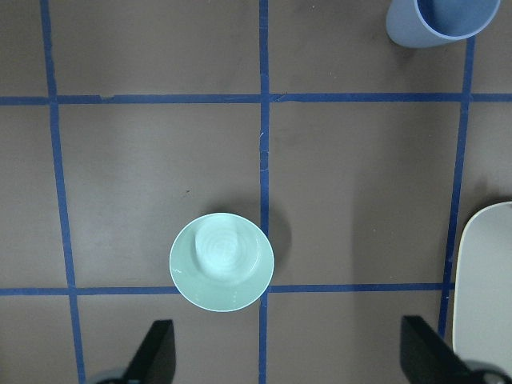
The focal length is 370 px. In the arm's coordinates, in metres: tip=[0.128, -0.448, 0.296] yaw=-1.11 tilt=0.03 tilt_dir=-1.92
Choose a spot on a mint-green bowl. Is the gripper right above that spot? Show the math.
Mint-green bowl: pixel (221, 259)
Where the gripper would land: (263, 207)
Offset right in the image ~ -0.055 m
Offset up in the image ~ -0.066 m
Image right, in the arm's axes = (cos(yaw), sin(yaw)) = (cos(-1.11), sin(-1.11)) = (0.445, -0.896)
Image up, in the arm's axes = (-sin(yaw), cos(yaw)) = (0.896, 0.445)
Move = offset right * image right + offset up * image up = -0.055 * (0.445, -0.896) + (-0.066) * (0.896, 0.445) = (-0.084, 0.020) m
Goal = tip + move = (0.128, -0.448) + (-0.084, 0.020) = (0.044, -0.428) m
Length of the move = sqrt((-0.084)**2 + 0.020**2) = 0.086 m
Lined up (within 0.02 m)? 0.086 >= 0.02, so no
